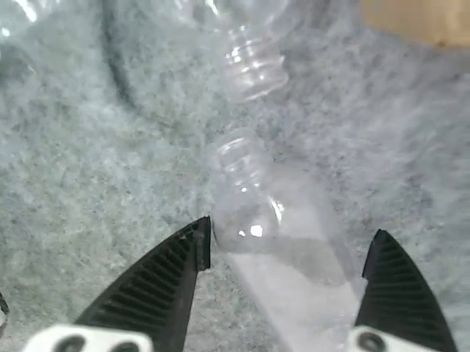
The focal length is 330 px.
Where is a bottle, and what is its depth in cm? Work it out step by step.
Location: (277, 234)
Edges: (234, 271), (334, 213)
Apparent size = √((334 − 234)² + (271 − 213)²) = 116 px
Physical size ≈ 5.2 cm
Distance = focal length × physical size ÷ apparent size = 330 × 5.2 ÷ 116 = 14.8 cm
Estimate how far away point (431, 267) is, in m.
0.14
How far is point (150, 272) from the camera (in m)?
0.10
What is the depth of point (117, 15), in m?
0.11
